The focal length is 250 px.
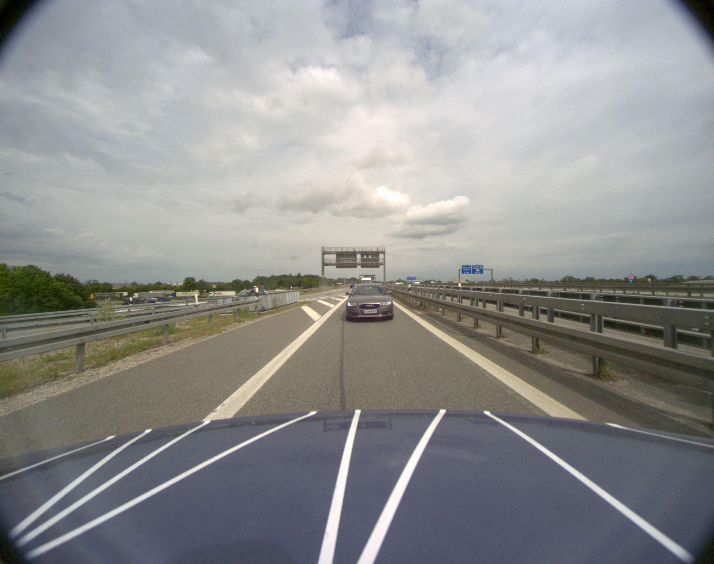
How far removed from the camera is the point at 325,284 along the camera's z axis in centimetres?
6323

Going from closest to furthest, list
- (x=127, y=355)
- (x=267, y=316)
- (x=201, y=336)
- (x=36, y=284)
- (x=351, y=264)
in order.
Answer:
(x=127, y=355) → (x=201, y=336) → (x=267, y=316) → (x=351, y=264) → (x=36, y=284)

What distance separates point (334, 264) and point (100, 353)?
2233 inches

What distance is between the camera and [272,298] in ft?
47.7

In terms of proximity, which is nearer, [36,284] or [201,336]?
[201,336]

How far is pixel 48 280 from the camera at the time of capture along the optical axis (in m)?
67.6

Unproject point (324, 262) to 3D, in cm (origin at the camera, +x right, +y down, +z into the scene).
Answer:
(-851, -563, 6321)

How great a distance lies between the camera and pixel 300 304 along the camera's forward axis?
748 inches

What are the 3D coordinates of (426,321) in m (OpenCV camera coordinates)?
(2.80, 1.52, 10.40)

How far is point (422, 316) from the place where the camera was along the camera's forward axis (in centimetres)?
1188

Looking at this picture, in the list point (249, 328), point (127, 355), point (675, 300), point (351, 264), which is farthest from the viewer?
point (351, 264)

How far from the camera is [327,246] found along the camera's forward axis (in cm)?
6200

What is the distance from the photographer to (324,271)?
6305cm

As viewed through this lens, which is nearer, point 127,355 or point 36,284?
point 127,355

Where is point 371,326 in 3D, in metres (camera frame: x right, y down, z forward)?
(0.52, 1.60, 9.67)

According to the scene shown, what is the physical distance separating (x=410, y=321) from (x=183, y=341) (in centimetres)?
806

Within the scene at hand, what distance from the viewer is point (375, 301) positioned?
11.0m

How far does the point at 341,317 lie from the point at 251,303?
432 centimetres

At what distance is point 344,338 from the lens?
7443 millimetres

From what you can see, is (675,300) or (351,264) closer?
(675,300)

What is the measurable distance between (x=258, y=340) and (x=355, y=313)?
4.60 meters

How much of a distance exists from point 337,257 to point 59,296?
3097 inches

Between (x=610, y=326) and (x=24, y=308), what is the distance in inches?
4360
